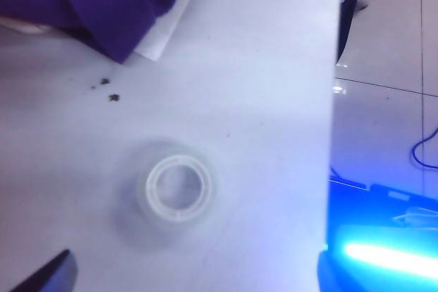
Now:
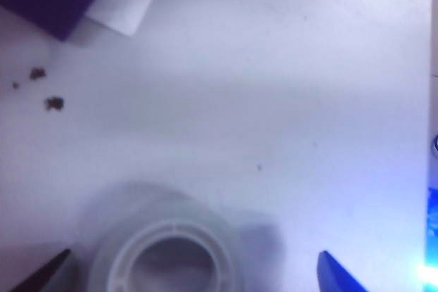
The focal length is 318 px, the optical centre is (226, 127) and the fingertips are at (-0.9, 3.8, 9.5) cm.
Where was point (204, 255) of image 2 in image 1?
[195, 175]
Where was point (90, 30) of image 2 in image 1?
[134, 58]
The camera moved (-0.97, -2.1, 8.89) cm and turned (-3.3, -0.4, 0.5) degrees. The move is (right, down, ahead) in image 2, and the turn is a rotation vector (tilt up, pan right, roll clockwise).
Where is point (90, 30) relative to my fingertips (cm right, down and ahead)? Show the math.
In image 1: (134, 58)
Lens distortion: small
Without the rotation = (134, 58) rotated by (3.3, 0.4, -0.5) degrees = (134, 40)
Shift in x = 134 - 90 = 44 px
Pixels from centre = 134 - 226 = -92 px
Depth = (focal length * move right - pixels from centre * move ahead) / shift = (318 * (-0.97) - (-92) * 8.89) / 44 = (-308.46 - (-817.88)) / 44 = 509.42 / 44 = 11.6 cm
Right of the camera = (x - centre x) * depth / focal length = (90 - 226) * 11.6 / 318 = -5.0 cm
Down from the camera = (y - centre y) * depth / focal length = (30 - 127) * 11.6 / 318 = -3.5 cm
From the fingertips = (right, down, depth) - fingertips = (-5.0, -3.5, 11.6) - (-0.9, 3.8, 9.5) = (-4.1, -7.3, 2.1) cm
Between the fingers? no
